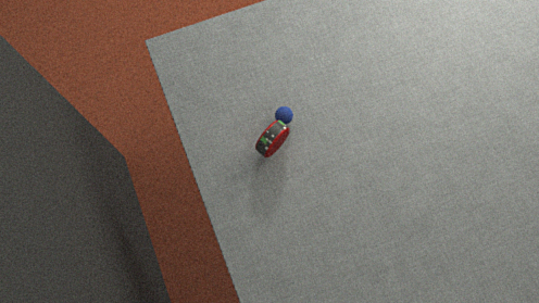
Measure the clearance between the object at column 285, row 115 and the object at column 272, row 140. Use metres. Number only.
0.01

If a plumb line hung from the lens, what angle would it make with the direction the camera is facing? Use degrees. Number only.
19

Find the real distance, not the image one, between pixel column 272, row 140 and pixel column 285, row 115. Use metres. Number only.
0.09

